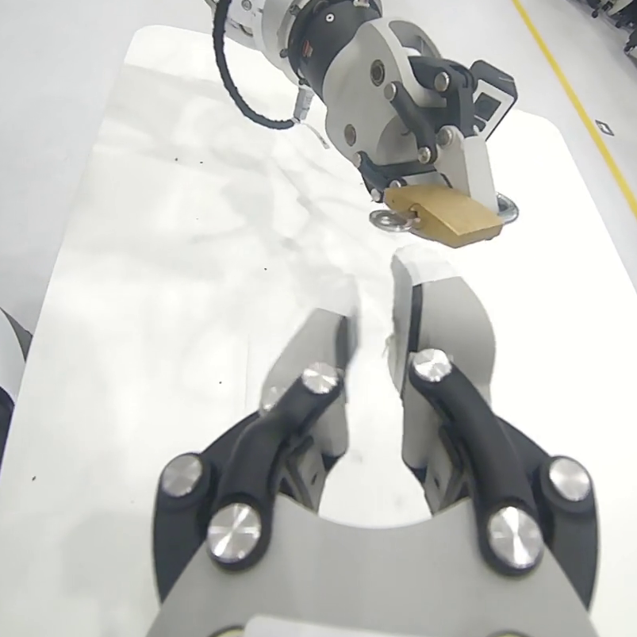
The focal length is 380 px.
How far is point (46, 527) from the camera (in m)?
0.193
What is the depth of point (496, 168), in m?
0.483
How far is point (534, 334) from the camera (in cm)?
36.9
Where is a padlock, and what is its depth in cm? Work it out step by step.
Location: (441, 216)
Endpoints: (386, 193), (498, 234)
Size in the image = √((498 − 386)² + (234 − 193)²) = 119 px
Physical size ≈ 5.3 cm
Depth = focal length × physical size / size in the image = 380 × 5.3 / 119 = 16.9 cm
